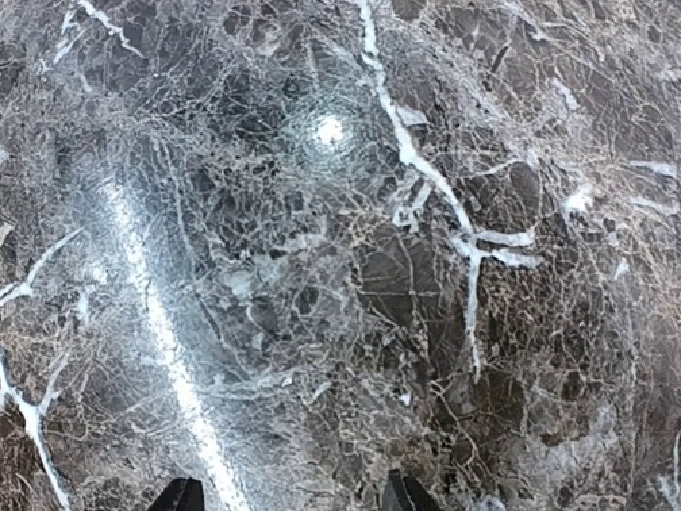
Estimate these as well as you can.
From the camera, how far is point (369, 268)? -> 0.173 m.
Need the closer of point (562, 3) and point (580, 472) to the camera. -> Point (580, 472).
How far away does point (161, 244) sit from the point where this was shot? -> 0.189 m.
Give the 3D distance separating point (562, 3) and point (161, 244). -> 0.216 m.
